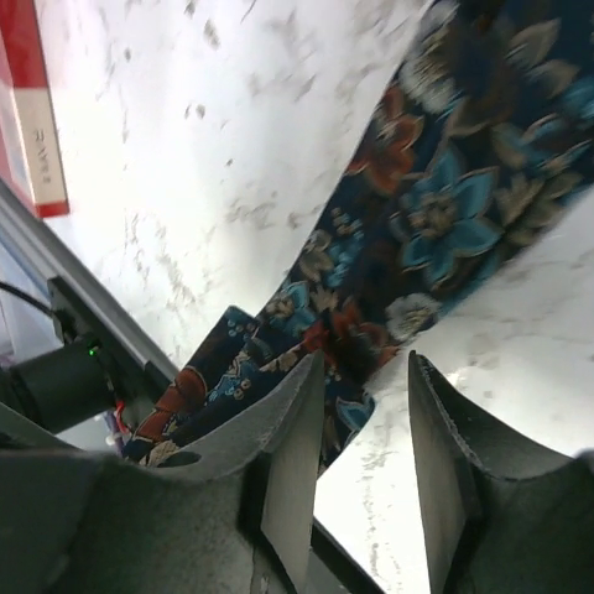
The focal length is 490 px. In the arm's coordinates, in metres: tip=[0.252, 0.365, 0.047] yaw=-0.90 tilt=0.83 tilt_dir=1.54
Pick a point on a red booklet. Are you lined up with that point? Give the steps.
Red booklet: at (17, 133)
Where the gripper would land if lowered straight down: (408, 339)
Gap right in the picture ≈ -0.312 m
Gap up in the picture ≈ 0.062 m
Picture right, in the arm's axes = (cos(yaw), sin(yaw)) = (cos(-0.90), sin(-0.90)) = (0.622, -0.783)
Picture up, in the arm's axes = (-sin(yaw), cos(yaw)) = (0.783, 0.622)
Move = gap right × picture right + gap up × picture up = -0.312 × (0.622, -0.783) + 0.062 × (0.783, 0.622) = (-0.146, 0.283) m
New position = tip + move = (0.252, 0.365) + (-0.146, 0.283) = (0.106, 0.648) m
Length of the move = √((-0.146)² + 0.283²) = 0.318 m
Lined up (within 0.02 m)? 0.318 ≥ 0.02, so no
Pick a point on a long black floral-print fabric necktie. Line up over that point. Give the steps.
Long black floral-print fabric necktie: at (501, 116)
Where the gripper would land if lowered straight down: (408, 339)
Gap right in the picture ≈ 0.030 m
Gap up in the picture ≈ 0.072 m
Picture right, in the arm's axes = (cos(yaw), sin(yaw)) = (cos(-0.90), sin(-0.90)) = (0.622, -0.783)
Picture up, in the arm's axes = (-sin(yaw), cos(yaw)) = (0.783, 0.622)
Move = gap right × picture right + gap up × picture up = 0.030 × (0.622, -0.783) + 0.072 × (0.783, 0.622) = (0.075, 0.021) m
New position = tip + move = (0.252, 0.365) + (0.075, 0.021) = (0.327, 0.386) m
Length of the move = √(0.075² + 0.021²) = 0.078 m
Lined up before moving (within 0.02 m)? 0.078 ≥ 0.02, so no
